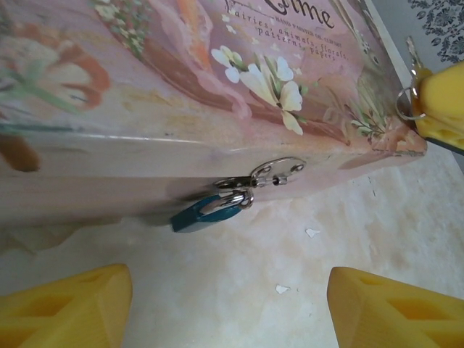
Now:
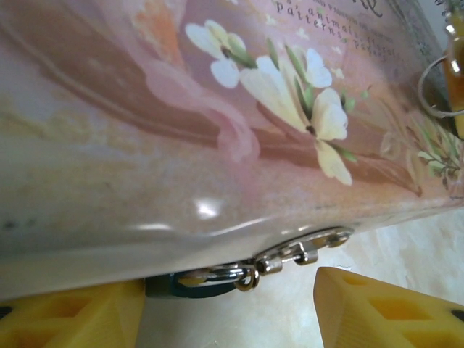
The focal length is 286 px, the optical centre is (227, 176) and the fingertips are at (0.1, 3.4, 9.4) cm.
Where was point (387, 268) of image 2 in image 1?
[352, 237]
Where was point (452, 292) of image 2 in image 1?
[411, 263]
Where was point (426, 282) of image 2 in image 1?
[388, 253]
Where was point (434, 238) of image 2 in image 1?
[399, 219]
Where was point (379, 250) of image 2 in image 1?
[346, 221]
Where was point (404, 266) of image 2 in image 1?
[368, 237]
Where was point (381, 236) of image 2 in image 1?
[349, 210]
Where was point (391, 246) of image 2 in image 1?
[357, 219]
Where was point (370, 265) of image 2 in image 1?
[338, 232]
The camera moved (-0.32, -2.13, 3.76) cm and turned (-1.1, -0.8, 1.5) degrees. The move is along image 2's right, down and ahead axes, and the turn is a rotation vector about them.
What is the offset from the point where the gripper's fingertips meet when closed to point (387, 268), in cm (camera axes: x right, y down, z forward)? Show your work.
Match in image 1: (352, 237)
Lens distortion: small
With the camera's turn undone = (352, 237) rotated by (1.1, 0.8, -1.5) degrees = (358, 228)
Parallax in y = 228 - 268 = -40 px
Pixels from centre = 228 - 176 = 52 px
Depth = (focal length * move down - pixels from centre * move ahead) / parallax = (286 * (-2.13) - 52 * 3.76) / (-40) = (-609.18 - 195.52) / (-40) = -804.7 / (-40) = 20.1 cm
Right of the camera ≈ 11.4 cm
Down from the camera ≈ 6.6 cm
Offset = (right, down, depth) - fingertips = (11.4, 6.6, 20.1) - (0.1, 3.4, 9.4) = (11.3, 3.2, 10.7) cm
Between the fingers? no
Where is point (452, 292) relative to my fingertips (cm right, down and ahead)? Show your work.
Match in image 1: (411, 263)
Lens distortion: small
With the camera's turn undone = (411, 263) rotated by (1.1, 0.8, -1.5) degrees = (418, 253)
Parallax in y = 253 - 292 = -39 px
Pixels from centre = 253 - 176 = 77 px
Depth = (focal length * move down - pixels from centre * move ahead) / parallax = (286 * (-2.13) - 77 * 3.76) / (-39) = (-609.18 - 289.52) / (-39) = -898.7 / (-39) = 23.0 cm
Right of the camera ≈ 18.3 cm
Down from the camera ≈ 9.5 cm
Offset = (right, down, depth) - fingertips = (18.3, 9.5, 23.0) - (0.1, 3.4, 9.4) = (18.2, 6.1, 13.6) cm
Between the fingers? no
